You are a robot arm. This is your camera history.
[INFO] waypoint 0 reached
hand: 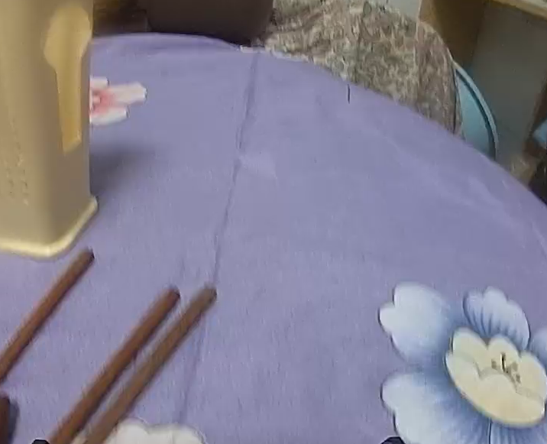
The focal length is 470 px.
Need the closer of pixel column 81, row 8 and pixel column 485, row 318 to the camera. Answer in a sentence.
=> In the comparison between pixel column 81, row 8 and pixel column 485, row 318, the closer to the camera is pixel column 81, row 8.
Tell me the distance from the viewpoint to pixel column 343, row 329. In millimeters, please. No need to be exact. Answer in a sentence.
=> From the viewpoint of this photo, pixel column 343, row 329 is 222 mm away.
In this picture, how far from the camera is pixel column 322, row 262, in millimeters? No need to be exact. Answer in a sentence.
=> Seen from the camera, pixel column 322, row 262 lies at a depth of 263 mm.
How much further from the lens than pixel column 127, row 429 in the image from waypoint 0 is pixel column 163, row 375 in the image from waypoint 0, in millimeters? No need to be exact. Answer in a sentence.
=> The camera's distance to pixel column 163, row 375 in the image from waypoint 0 is greater than its distance to pixel column 127, row 429 in the image from waypoint 0 by 25 mm.
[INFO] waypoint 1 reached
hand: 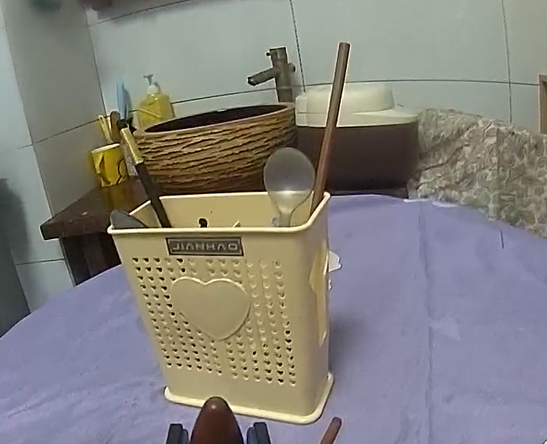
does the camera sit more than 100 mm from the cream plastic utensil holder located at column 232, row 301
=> yes
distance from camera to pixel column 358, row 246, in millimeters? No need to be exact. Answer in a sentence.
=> Pixel column 358, row 246 appears at a camera distance of 595 mm.
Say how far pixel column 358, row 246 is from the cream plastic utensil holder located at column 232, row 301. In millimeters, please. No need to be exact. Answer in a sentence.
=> The straight-line distance between pixel column 358, row 246 and the cream plastic utensil holder located at column 232, row 301 is 326 mm.
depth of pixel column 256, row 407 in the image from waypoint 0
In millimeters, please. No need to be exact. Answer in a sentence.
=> In camera coordinates, pixel column 256, row 407 in the image from waypoint 0 has a depth of 177 mm.
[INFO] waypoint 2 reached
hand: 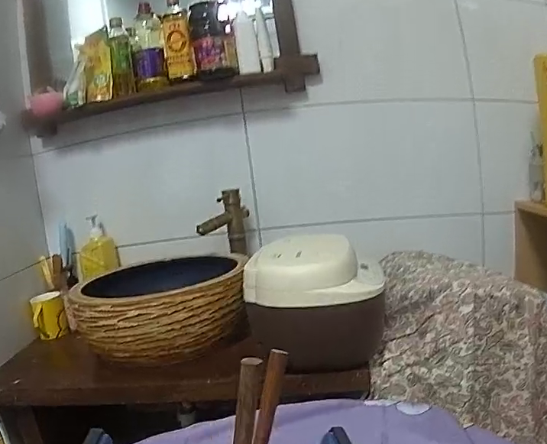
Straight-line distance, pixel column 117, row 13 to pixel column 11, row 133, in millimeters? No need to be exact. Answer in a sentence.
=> From pixel column 117, row 13 to pixel column 11, row 133 it is 428 mm.
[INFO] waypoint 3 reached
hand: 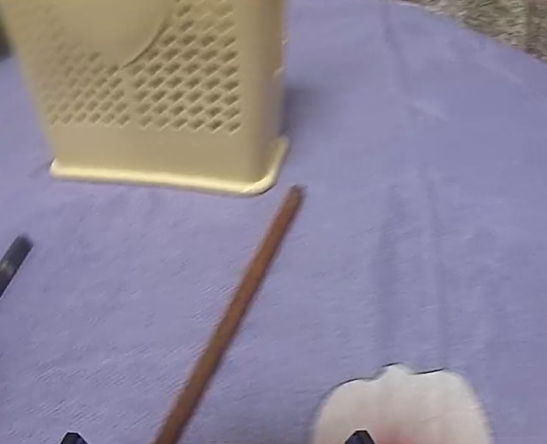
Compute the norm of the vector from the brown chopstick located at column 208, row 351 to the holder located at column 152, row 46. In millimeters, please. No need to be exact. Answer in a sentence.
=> The distance separating the brown chopstick located at column 208, row 351 and the holder located at column 152, row 46 is roughly 134 mm.
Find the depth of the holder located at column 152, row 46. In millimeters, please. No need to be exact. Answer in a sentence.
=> The photo places the holder located at column 152, row 46 at a depth of 196 mm.
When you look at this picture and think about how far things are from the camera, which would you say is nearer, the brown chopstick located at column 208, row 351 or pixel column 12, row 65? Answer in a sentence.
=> When the brown chopstick located at column 208, row 351 and pixel column 12, row 65 are compared by distance to the camera, the closer is the brown chopstick located at column 208, row 351.
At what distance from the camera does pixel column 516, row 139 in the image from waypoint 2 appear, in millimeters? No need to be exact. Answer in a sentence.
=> Measured from the camera, pixel column 516, row 139 in the image from waypoint 2 is 1138 mm away.
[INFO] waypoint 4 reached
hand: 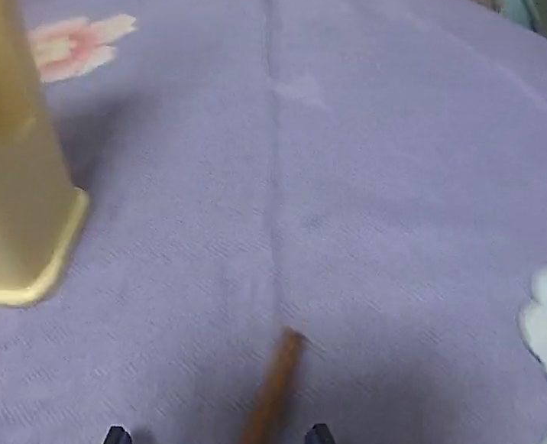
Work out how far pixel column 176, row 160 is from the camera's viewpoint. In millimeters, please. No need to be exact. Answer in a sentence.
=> Relative to the camera, pixel column 176, row 160 sits at a depth of 210 mm.
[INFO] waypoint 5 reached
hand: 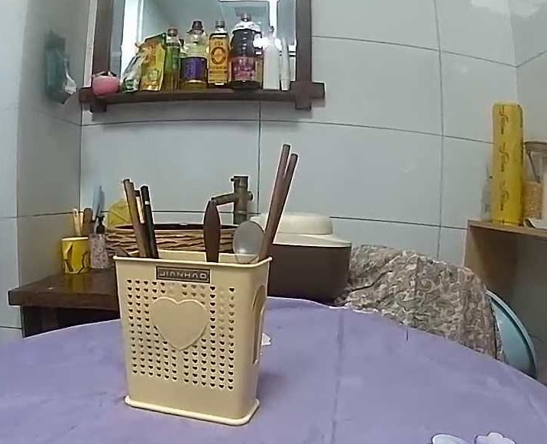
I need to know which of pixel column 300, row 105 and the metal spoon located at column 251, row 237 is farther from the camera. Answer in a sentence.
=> Of pixel column 300, row 105 and the metal spoon located at column 251, row 237, the camera is farther from pixel column 300, row 105.
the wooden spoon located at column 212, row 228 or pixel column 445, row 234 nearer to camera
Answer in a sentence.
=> From the camera's viewpoint, the closer of the wooden spoon located at column 212, row 228 and pixel column 445, row 234 is the wooden spoon located at column 212, row 228.
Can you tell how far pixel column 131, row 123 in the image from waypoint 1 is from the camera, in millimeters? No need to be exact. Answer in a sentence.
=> The camera is separated from pixel column 131, row 123 in the image from waypoint 1 by 1317 mm.
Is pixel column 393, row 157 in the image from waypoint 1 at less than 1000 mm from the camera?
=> yes
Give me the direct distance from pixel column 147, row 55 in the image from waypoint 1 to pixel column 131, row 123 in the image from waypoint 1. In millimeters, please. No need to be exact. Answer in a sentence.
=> The distance separating pixel column 147, row 55 in the image from waypoint 1 and pixel column 131, row 123 in the image from waypoint 1 is roughly 211 mm.
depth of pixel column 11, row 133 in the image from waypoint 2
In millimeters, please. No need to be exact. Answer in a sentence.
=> Pixel column 11, row 133 in the image from waypoint 2 appears at a camera distance of 1091 mm.
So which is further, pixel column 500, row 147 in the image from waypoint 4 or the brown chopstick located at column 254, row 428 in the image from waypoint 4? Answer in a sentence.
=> Ranking pixel column 500, row 147 in the image from waypoint 4 and the brown chopstick located at column 254, row 428 in the image from waypoint 4 by depth, the farther comes out as pixel column 500, row 147 in the image from waypoint 4.
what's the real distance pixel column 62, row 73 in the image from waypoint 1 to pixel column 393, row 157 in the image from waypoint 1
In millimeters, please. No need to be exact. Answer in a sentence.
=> The 3D distance between pixel column 62, row 73 in the image from waypoint 1 and pixel column 393, row 157 in the image from waypoint 1 comes to 861 mm.
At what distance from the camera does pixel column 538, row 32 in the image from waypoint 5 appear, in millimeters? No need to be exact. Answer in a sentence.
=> In camera coordinates, pixel column 538, row 32 in the image from waypoint 5 has a depth of 1279 mm.
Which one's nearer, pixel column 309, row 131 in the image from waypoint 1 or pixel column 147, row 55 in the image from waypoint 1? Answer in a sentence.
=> In the comparison between pixel column 309, row 131 in the image from waypoint 1 and pixel column 147, row 55 in the image from waypoint 1, the closer to the camera is pixel column 309, row 131 in the image from waypoint 1.
